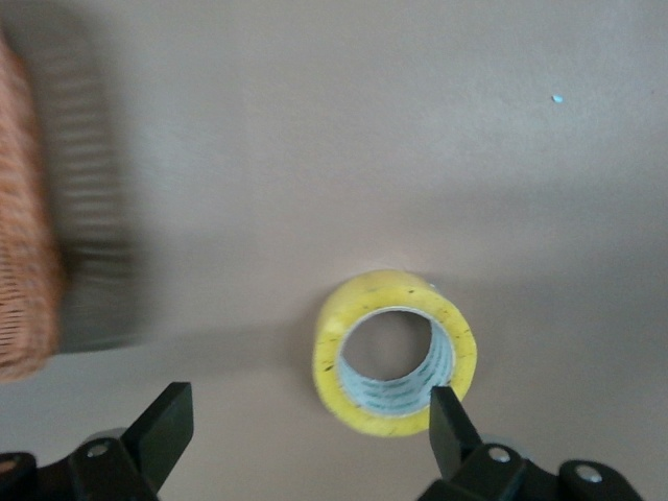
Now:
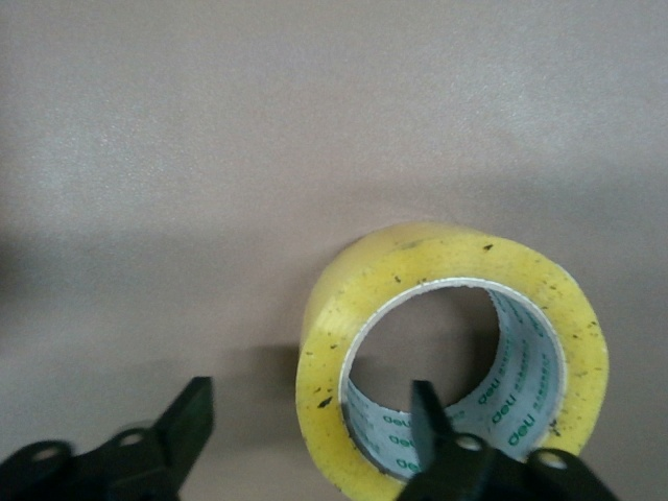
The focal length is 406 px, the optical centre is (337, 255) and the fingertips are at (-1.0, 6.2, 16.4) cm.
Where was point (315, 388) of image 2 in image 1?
[323, 361]
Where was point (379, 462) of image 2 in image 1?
[357, 401]
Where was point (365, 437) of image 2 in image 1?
[350, 388]
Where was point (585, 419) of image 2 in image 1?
[465, 380]
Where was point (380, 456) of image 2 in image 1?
[357, 398]
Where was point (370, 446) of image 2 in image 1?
[352, 392]
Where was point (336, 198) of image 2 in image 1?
[336, 256]
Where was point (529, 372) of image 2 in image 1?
[442, 356]
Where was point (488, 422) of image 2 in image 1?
[421, 384]
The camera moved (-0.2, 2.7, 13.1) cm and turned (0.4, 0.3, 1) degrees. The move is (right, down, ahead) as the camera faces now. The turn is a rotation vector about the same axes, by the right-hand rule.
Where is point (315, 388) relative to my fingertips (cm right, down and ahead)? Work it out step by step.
Same point in image 1: (323, 361)
Lens distortion: small
Corrected for the turn = (323, 361) rotated by (-0.4, -0.3, -1) degrees = (323, 364)
Parallax in y = 364 - 388 = -24 px
Pixels from centre = 364 - 255 = 109 px
Depth = (focal length * move down - pixels from centre * move ahead) / parallax = (406 * 2.7 - 109 * 13.1) / (-24) = (1096.2 - 1427.9) / (-24) = -331.7 / (-24) = 13.8 cm
Right of the camera = (x - centre x) * depth / focal length = (315 - 337) * 13.8 / 406 = -0.7 cm
Down from the camera = (y - centre y) * depth / focal length = (388 - 255) * 13.8 / 406 = 4.5 cm
Offset = (right, down, depth) - fingertips = (-0.7, 4.5, 13.8) - (-1.0, 6.2, 16.4) = (0.3, -1.7, -2.6) cm
Between the fingers? no
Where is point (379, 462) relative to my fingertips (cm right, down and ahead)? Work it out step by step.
Same point in image 1: (357, 401)
Lens distortion: small
Corrected for the turn = (357, 401) rotated by (-0.4, -0.3, -1) degrees = (357, 404)
Parallax in y = 404 - 462 = -58 px
Pixels from centre = 404 - 255 = 149 px
Depth = (focal length * move down - pixels from centre * move ahead) / parallax = (406 * 2.7 - 149 * 13.1) / (-58) = (1096.2 - 1951.9) / (-58) = -855.7 / (-58) = 14.8 cm
Right of the camera = (x - centre x) * depth / focal length = (379 - 337) * 14.8 / 406 = 1.5 cm
Down from the camera = (y - centre y) * depth / focal length = (462 - 255) * 14.8 / 406 = 7.5 cm
Offset = (right, down, depth) - fingertips = (1.5, 7.5, 14.8) - (-1.0, 6.2, 16.4) = (2.5, 1.3, -1.6) cm
Between the fingers? maybe
